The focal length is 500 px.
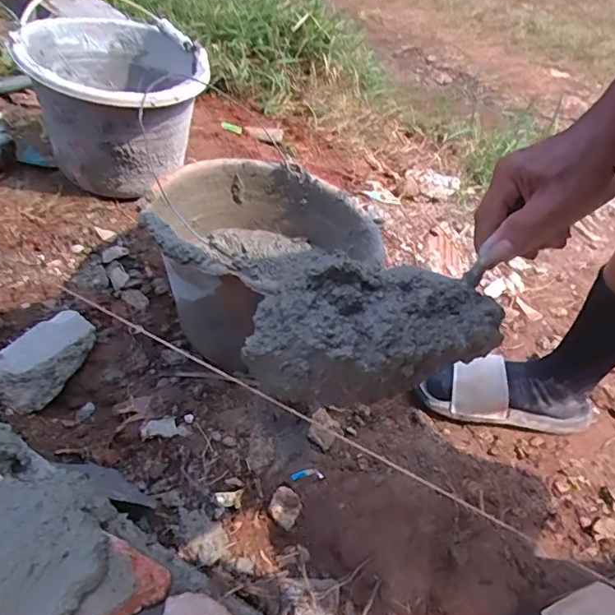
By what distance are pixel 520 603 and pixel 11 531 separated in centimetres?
49.8

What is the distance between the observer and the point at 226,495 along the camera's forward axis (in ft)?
1.81

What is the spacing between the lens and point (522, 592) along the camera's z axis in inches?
21.37

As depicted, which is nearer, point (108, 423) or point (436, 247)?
point (108, 423)

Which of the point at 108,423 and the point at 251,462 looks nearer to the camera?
the point at 251,462

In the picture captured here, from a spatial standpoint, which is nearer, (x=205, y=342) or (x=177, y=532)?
(x=177, y=532)

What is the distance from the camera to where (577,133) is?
0.35 meters

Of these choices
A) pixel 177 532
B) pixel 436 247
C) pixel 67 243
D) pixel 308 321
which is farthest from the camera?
pixel 436 247

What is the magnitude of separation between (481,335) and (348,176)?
78.3 centimetres

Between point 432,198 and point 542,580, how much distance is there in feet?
2.42

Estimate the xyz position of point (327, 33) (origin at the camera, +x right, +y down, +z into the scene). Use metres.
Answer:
(0.050, -0.672, 1.222)

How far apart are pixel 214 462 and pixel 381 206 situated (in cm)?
62.1

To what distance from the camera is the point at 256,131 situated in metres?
1.10

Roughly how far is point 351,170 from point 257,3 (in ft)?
1.75

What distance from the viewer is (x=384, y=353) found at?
31.3 cm

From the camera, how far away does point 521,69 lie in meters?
1.78

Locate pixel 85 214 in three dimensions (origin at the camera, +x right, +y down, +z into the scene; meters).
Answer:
(-0.332, -0.140, 0.752)

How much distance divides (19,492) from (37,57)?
25.16 inches

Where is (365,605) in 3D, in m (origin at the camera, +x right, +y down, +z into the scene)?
(0.060, 0.306, 0.514)

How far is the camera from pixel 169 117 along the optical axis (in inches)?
27.04

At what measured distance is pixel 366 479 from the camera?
588 millimetres

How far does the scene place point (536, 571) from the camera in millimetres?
566

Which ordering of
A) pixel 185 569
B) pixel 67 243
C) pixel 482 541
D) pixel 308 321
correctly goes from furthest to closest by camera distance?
pixel 67 243 > pixel 482 541 > pixel 185 569 > pixel 308 321
